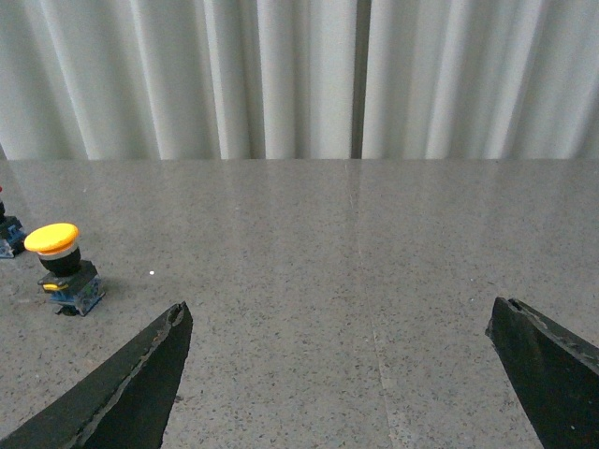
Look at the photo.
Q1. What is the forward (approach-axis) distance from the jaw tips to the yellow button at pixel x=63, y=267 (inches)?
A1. 6.9

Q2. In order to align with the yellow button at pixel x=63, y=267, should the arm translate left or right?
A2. left

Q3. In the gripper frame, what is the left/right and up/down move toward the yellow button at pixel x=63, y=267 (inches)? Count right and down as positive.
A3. [-8.1, 4.5]

